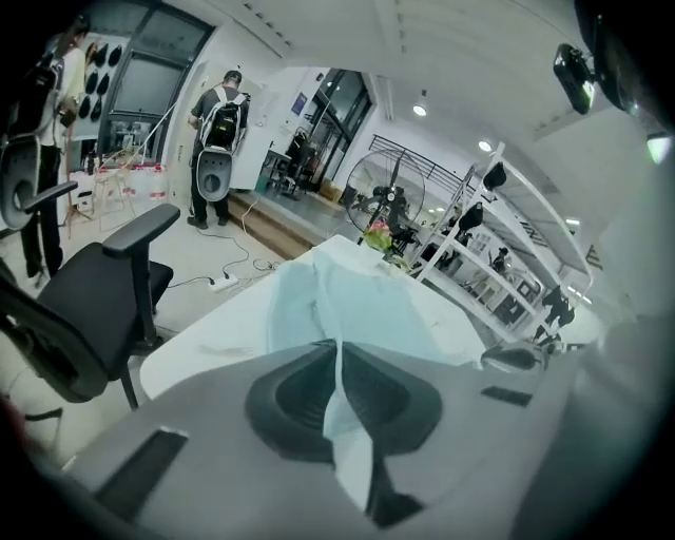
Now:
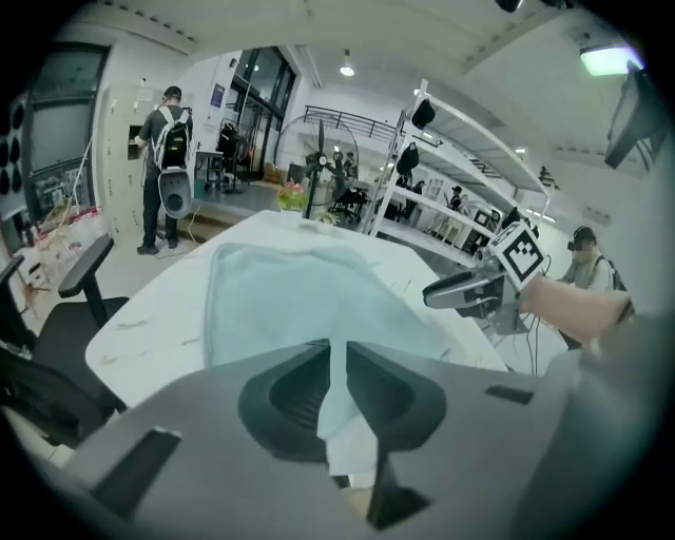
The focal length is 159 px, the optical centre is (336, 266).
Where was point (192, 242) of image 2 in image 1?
[241, 230]
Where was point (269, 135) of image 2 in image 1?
[335, 153]
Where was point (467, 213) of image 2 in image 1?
[512, 281]
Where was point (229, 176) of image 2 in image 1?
[290, 181]
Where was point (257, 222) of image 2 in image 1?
[336, 248]
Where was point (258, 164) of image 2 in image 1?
[318, 177]
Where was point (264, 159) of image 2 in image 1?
[324, 174]
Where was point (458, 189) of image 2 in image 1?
[504, 251]
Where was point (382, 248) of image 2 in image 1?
[440, 306]
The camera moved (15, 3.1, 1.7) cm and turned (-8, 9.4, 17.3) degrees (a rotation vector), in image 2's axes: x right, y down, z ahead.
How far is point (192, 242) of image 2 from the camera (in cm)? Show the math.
Match in image 1: (241, 230)
Lens distortion: too large to triangulate
Depth by eye ≈ 145.8 cm
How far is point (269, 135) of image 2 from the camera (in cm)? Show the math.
Match in image 1: (335, 153)
Lens distortion: too large to triangulate
Depth by eye ≈ 428.8 cm
